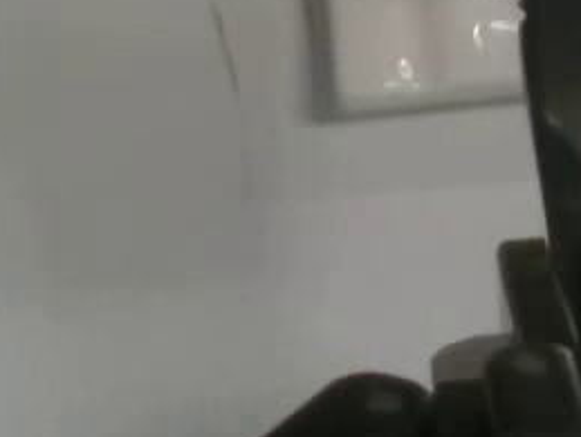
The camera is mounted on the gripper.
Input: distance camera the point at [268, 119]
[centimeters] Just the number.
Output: 36.5
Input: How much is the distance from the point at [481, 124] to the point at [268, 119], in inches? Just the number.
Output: 2.3
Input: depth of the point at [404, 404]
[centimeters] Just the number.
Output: 13.3
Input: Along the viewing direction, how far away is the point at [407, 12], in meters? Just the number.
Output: 0.342
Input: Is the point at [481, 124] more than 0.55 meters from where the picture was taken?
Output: no
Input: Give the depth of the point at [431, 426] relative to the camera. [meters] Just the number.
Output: 0.134
